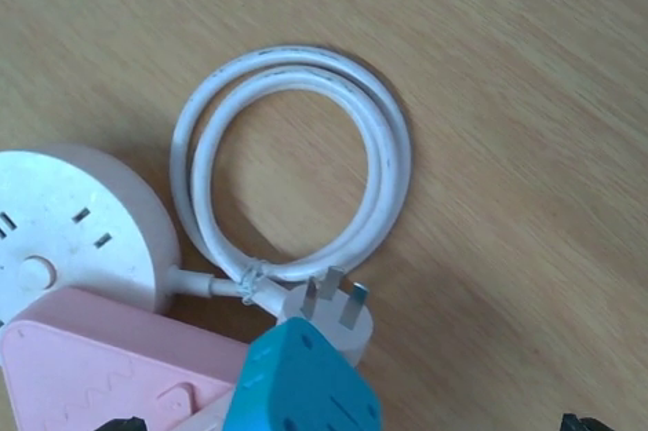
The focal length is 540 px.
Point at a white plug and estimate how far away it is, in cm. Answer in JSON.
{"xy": [339, 313], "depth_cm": 20.4}
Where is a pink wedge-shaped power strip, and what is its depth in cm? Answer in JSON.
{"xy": [87, 361], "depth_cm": 19.7}
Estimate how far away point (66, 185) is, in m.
0.209
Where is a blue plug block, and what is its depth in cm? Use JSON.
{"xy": [302, 423], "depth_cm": 14.7}
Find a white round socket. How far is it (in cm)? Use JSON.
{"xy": [26, 223], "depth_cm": 21.5}
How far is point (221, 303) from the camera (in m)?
0.245
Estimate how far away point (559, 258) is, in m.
0.209
